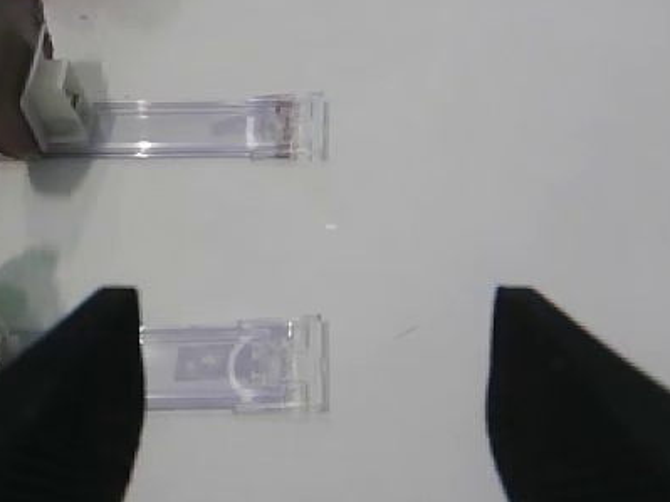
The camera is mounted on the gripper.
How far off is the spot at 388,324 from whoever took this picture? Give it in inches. 12.8 in
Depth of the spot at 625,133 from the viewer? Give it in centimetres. 38.5 cm
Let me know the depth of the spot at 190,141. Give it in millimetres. 374 mm
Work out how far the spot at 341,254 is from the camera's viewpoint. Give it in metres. 0.342 m
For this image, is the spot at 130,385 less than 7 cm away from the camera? no
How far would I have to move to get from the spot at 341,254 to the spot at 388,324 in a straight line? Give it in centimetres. 3.7 cm
